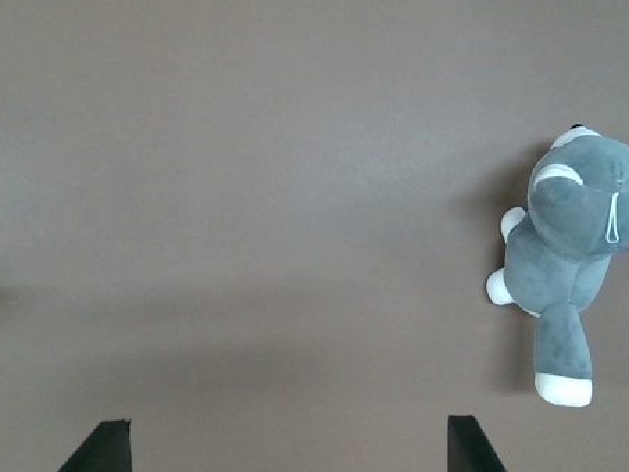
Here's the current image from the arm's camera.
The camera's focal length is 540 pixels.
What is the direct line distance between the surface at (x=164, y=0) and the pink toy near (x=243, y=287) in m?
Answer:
No pink toy visible.
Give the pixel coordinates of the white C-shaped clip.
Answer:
Not visible.
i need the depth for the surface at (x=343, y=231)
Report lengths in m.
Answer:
0.614
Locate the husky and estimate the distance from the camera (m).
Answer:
(x=579, y=257), 0.500 meters
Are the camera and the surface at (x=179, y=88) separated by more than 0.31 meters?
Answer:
Yes.
